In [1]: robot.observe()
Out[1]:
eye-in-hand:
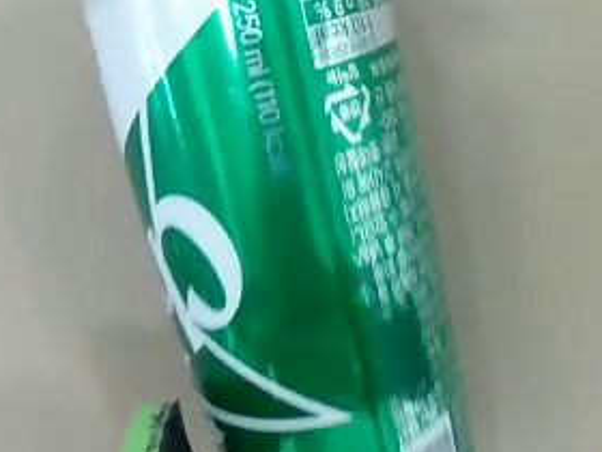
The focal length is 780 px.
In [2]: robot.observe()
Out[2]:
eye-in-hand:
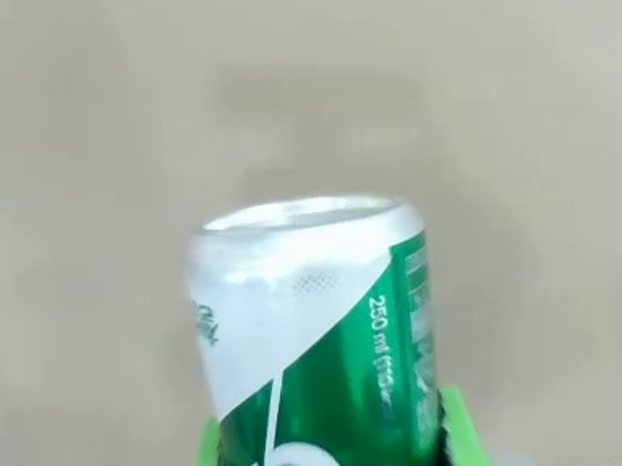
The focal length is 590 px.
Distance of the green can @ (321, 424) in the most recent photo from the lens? Roughly 10.8 centimeters
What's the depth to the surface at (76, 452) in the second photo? Roughly 25.4 centimeters
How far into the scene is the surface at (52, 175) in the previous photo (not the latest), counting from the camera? Roughly 16.9 centimeters
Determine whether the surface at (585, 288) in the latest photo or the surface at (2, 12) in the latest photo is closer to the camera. The surface at (2, 12) in the latest photo
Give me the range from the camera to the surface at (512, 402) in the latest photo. Roughly 26.6 centimeters
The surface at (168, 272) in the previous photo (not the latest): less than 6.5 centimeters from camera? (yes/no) No
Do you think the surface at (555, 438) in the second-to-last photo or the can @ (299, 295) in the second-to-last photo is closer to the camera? The can @ (299, 295) in the second-to-last photo
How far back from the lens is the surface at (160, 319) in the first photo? Roughly 18.0 centimeters
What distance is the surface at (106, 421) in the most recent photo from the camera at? Roughly 25.2 centimeters
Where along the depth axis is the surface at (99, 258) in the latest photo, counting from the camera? Roughly 23.9 centimeters
